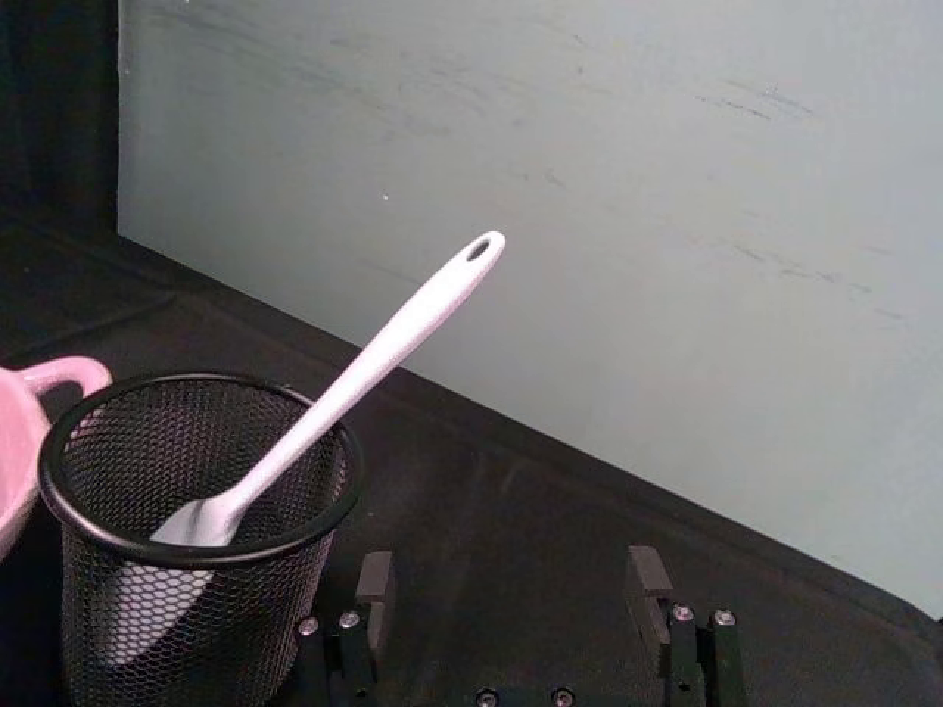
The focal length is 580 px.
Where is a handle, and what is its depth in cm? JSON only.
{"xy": [444, 293], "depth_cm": 19.9}
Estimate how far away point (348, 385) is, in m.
0.20
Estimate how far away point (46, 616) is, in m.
0.23
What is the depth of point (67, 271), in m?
0.42
